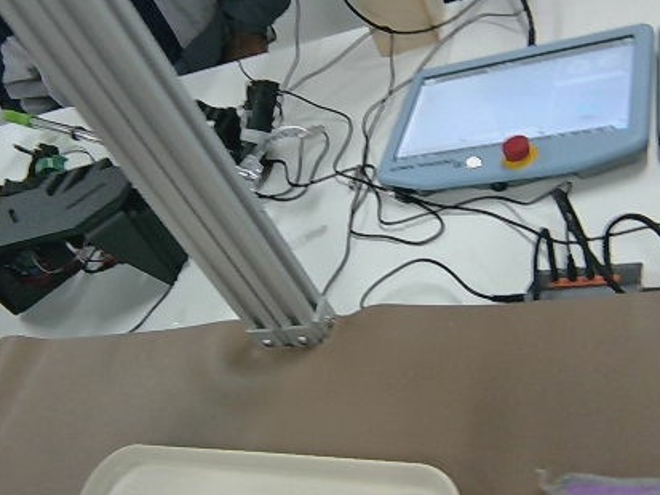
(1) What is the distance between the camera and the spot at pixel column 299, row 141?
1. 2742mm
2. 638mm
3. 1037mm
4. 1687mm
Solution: 3.
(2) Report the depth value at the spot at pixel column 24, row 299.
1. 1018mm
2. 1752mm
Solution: 1.
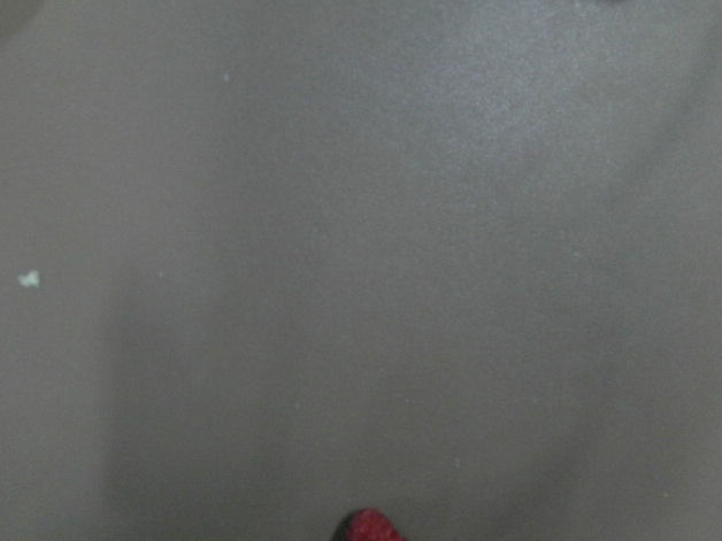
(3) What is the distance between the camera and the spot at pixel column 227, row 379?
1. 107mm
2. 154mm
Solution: 2.
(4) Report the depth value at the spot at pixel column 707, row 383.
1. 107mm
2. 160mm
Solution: 2.
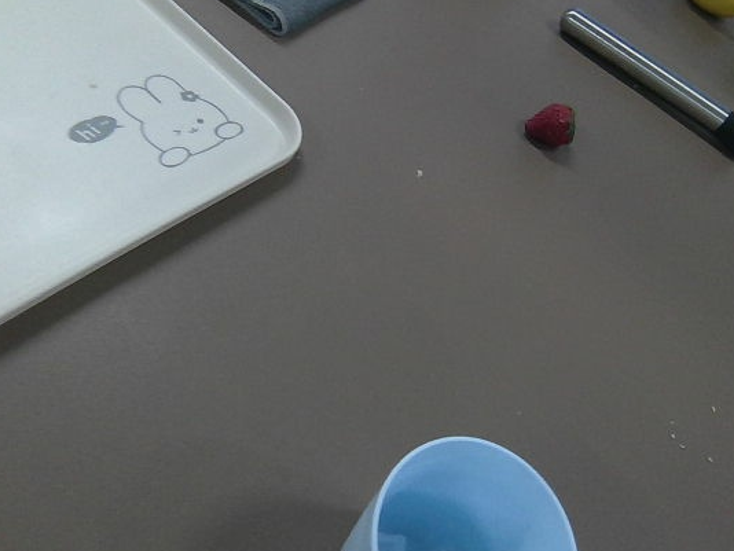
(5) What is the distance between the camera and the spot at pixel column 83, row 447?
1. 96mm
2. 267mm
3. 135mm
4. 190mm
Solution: 2.
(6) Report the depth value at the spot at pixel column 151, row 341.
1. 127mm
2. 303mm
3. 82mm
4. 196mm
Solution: 2.
